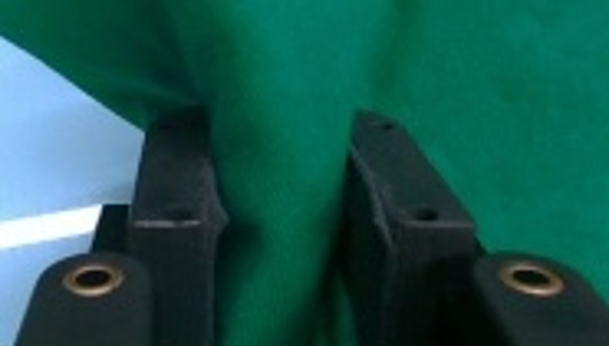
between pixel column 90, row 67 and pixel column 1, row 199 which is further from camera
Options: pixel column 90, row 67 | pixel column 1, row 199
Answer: pixel column 1, row 199
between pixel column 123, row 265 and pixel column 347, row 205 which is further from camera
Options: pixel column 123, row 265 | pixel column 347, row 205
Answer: pixel column 347, row 205
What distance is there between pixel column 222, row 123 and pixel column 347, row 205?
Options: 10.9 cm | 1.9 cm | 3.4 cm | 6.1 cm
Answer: 1.9 cm
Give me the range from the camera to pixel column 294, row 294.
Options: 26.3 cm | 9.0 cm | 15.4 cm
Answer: 9.0 cm
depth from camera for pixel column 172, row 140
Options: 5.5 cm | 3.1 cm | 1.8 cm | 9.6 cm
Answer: 9.6 cm
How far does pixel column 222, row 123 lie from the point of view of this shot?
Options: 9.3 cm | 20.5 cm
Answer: 9.3 cm
